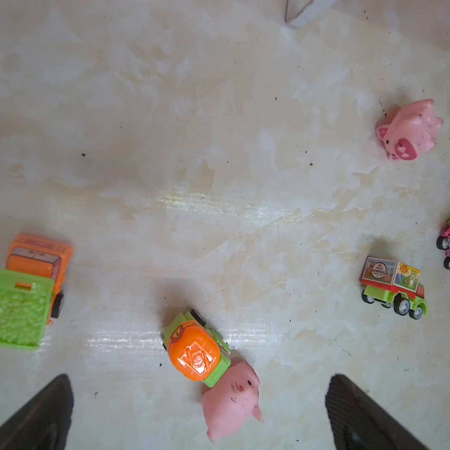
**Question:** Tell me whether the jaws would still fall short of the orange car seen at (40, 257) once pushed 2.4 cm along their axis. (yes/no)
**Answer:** yes

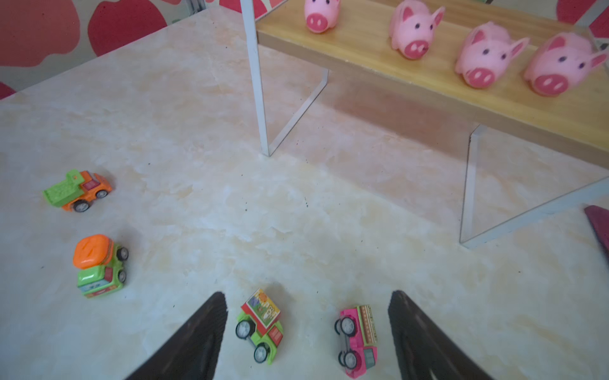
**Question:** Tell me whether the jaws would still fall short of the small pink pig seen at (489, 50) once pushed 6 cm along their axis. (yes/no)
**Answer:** yes

